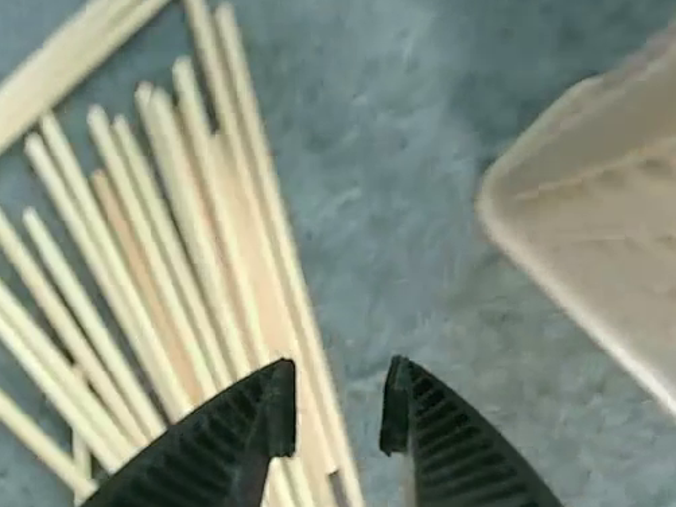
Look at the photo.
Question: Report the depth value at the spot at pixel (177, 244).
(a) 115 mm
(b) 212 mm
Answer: b

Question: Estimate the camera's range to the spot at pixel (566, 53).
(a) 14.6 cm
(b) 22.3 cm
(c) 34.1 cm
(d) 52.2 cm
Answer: b

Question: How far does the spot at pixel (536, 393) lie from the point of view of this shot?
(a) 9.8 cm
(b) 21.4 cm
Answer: b

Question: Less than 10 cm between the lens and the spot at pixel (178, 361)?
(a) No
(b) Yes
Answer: a

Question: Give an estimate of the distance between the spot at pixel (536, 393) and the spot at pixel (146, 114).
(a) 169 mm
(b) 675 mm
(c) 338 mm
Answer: a

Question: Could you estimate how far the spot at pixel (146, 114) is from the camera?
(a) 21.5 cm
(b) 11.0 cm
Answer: a

